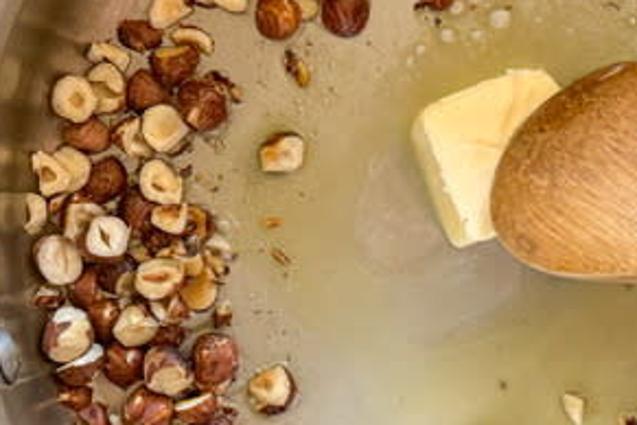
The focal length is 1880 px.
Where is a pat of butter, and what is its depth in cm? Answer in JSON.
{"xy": [473, 145], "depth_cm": 48.8}
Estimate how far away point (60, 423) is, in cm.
50.1
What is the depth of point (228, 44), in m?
0.52
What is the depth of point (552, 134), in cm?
47.2
